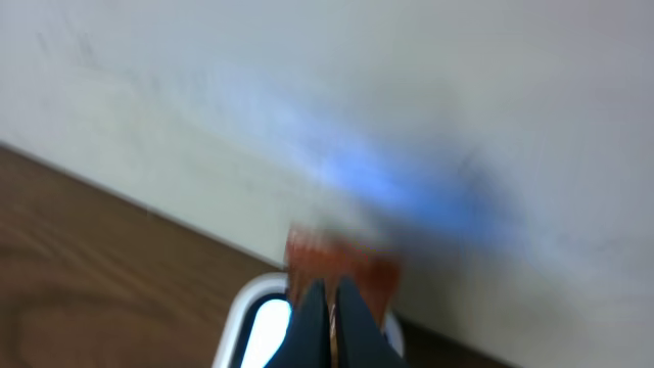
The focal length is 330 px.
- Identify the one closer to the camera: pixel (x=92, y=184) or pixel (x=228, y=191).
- Pixel (x=228, y=191) is closer to the camera.
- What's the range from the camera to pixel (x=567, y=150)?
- Depth: 4.2 inches.
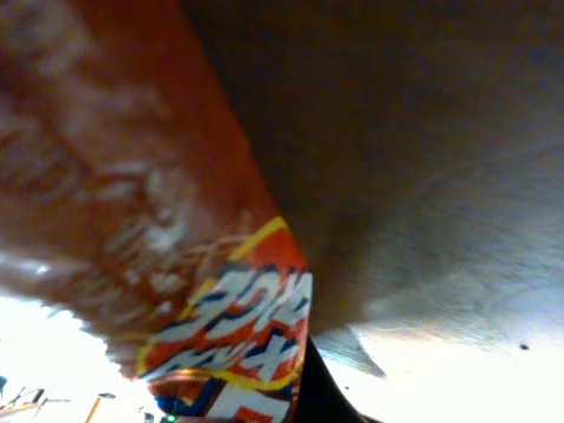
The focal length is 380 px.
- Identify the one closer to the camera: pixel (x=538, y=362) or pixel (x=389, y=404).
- Pixel (x=538, y=362) is closer to the camera.
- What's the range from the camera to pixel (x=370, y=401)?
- Depth: 5.6 inches.
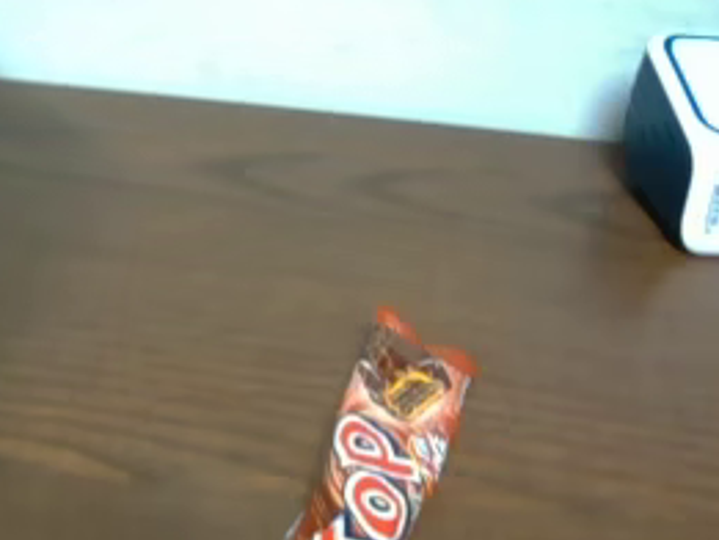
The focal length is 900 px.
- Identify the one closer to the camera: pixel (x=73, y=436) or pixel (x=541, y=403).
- Pixel (x=73, y=436) is closer to the camera.
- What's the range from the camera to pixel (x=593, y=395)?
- Depth: 15.4 inches.
